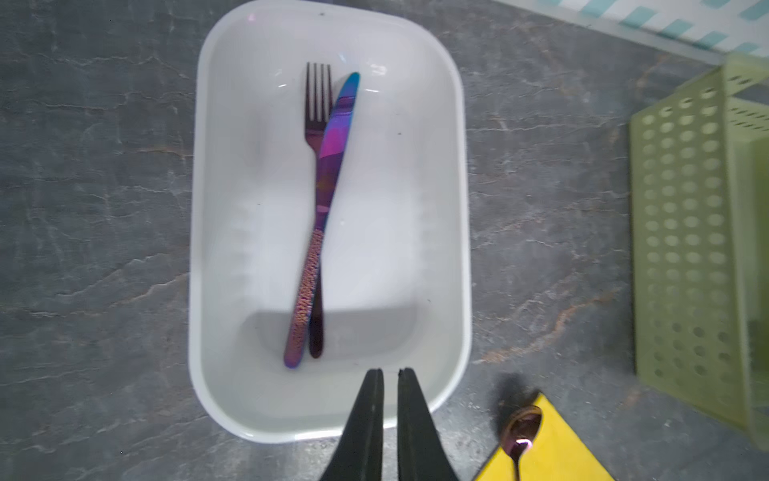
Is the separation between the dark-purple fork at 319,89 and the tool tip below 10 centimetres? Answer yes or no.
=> No.
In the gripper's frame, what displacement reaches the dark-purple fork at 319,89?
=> Left 5.5 centimetres; up 8.7 centimetres; forward 18.5 centimetres.
